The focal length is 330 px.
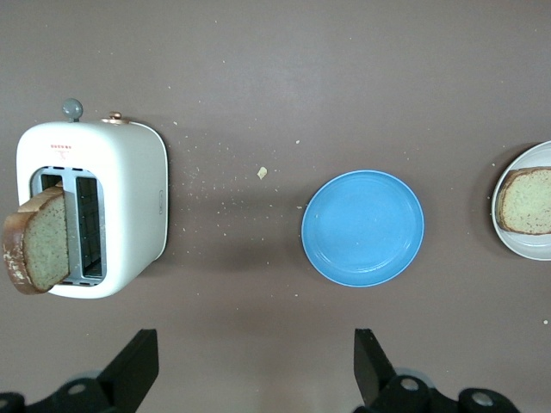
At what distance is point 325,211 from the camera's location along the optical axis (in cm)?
55.0

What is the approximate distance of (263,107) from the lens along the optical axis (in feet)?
1.71

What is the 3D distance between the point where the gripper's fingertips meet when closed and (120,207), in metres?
0.30

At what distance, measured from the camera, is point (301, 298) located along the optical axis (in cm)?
59.6

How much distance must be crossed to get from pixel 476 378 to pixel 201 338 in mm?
525

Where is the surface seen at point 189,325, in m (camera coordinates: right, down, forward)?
(-0.163, 0.213, 0.613)

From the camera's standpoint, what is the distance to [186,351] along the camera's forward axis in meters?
0.63

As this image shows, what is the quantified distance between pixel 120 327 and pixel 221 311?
0.640 ft

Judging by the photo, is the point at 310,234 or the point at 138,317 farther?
the point at 138,317

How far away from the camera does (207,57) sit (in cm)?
50.4

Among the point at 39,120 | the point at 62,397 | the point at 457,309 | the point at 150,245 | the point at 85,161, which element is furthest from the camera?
the point at 457,309

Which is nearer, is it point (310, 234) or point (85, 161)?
point (85, 161)

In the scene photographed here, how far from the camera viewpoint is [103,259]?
0.41m

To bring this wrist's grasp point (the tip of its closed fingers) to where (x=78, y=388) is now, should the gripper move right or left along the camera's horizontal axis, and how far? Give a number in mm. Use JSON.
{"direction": "left", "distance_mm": 51}

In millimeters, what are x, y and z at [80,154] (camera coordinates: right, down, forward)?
(-228, -64, 380)

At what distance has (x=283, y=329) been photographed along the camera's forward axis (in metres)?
0.61

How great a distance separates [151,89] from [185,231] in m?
0.23

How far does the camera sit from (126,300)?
604 mm

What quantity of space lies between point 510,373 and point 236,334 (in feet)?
1.71

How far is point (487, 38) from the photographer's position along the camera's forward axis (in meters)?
0.49

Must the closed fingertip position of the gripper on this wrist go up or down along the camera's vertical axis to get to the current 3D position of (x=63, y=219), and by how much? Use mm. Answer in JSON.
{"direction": "up", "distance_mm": 51}

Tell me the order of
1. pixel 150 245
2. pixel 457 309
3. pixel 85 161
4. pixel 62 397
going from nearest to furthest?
pixel 62 397 < pixel 85 161 < pixel 150 245 < pixel 457 309

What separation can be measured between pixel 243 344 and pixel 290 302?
124 millimetres

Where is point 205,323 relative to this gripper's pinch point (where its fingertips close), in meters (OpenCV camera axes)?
(-0.124, 0.147, 0.447)

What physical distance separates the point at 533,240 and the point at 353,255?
0.30 m

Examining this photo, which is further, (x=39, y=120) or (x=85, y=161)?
(x=39, y=120)

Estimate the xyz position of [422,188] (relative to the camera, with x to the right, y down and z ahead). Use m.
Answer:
(0.236, -0.037, 0.545)
